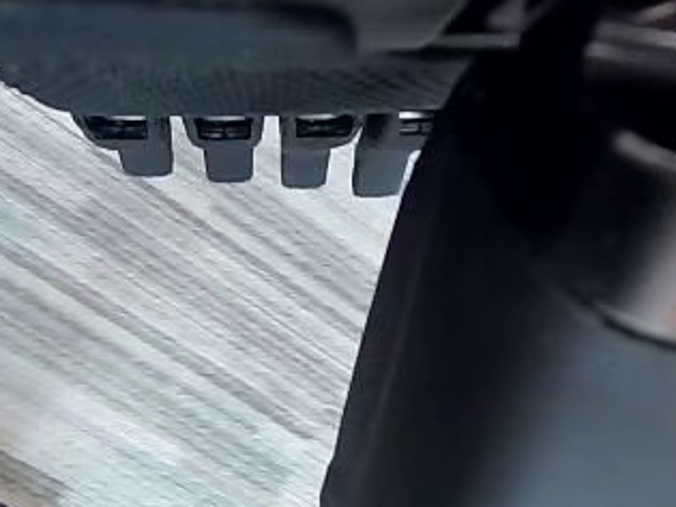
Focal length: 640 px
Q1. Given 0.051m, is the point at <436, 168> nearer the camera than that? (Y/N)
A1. N

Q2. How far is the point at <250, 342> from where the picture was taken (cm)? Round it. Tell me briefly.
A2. From the viewpoint of this photo, the point at <250, 342> is 62cm away.

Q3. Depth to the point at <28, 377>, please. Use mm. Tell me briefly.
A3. Along the camera's viewing axis, the point at <28, 377> is 548mm out.

